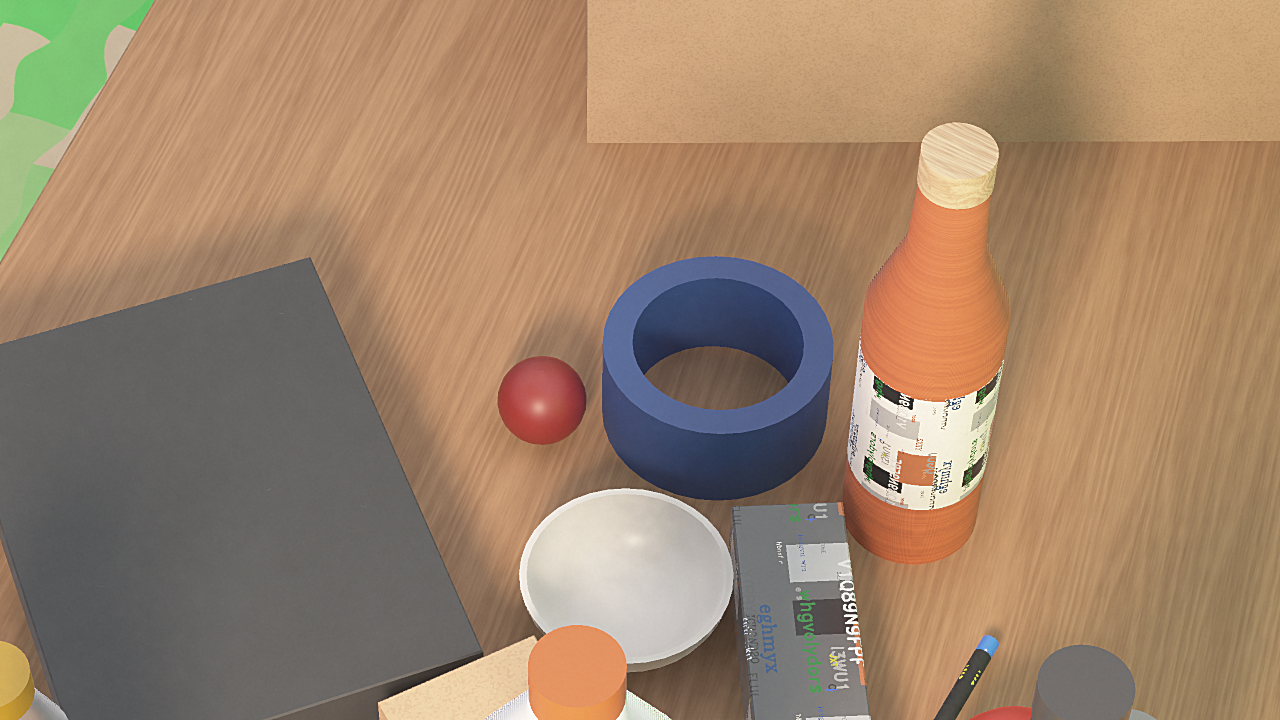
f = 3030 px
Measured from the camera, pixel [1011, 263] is 144 cm away.
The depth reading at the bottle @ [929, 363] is 122 cm.
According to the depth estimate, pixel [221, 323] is 135 cm from the camera.
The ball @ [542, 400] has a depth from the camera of 134 cm.
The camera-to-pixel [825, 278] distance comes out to 143 cm.
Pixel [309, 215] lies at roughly 145 cm from the camera.
